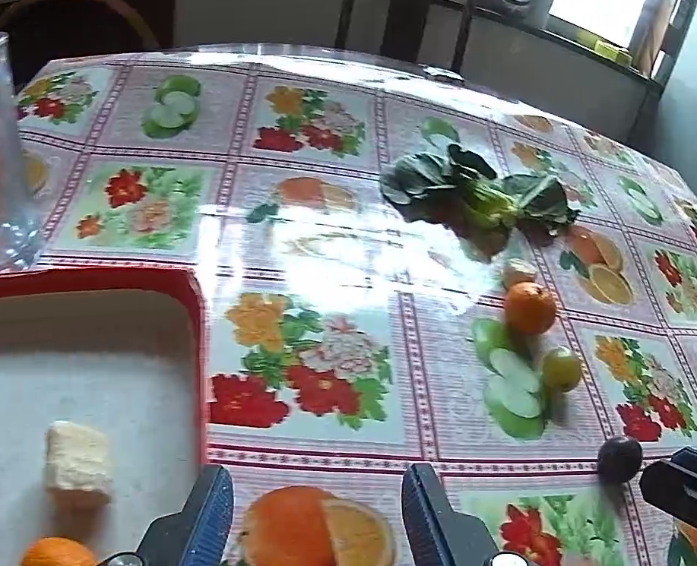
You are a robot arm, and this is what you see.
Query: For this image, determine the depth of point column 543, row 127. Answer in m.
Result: I'd estimate 0.503 m.
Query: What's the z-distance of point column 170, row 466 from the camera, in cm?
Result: The depth is 17.9 cm.
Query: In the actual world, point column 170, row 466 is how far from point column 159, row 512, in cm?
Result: Roughly 2.2 cm.
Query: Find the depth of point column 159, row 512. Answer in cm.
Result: That's 16.3 cm.
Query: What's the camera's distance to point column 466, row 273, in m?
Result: 0.323 m or so.
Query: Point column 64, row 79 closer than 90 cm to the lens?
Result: Yep.
